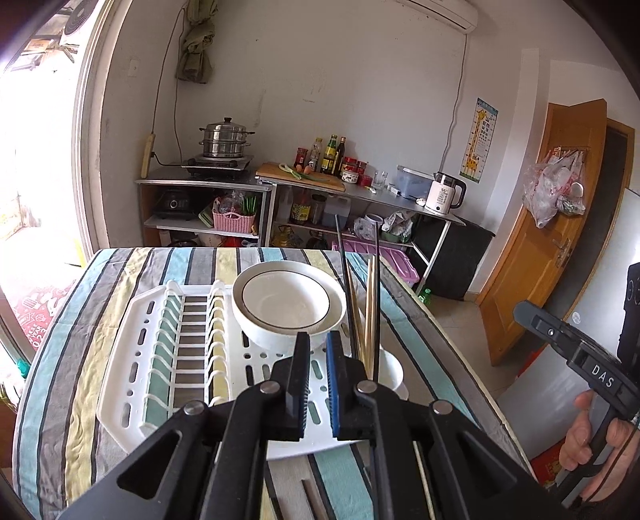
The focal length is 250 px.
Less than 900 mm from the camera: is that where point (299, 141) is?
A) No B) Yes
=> A) No
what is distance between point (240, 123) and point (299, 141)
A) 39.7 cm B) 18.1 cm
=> A) 39.7 cm
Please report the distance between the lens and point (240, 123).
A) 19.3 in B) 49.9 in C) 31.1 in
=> B) 49.9 in
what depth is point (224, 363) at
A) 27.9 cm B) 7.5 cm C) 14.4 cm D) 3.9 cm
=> A) 27.9 cm
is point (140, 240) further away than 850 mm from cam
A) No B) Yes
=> B) Yes
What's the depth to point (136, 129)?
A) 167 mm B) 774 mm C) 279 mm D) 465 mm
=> B) 774 mm
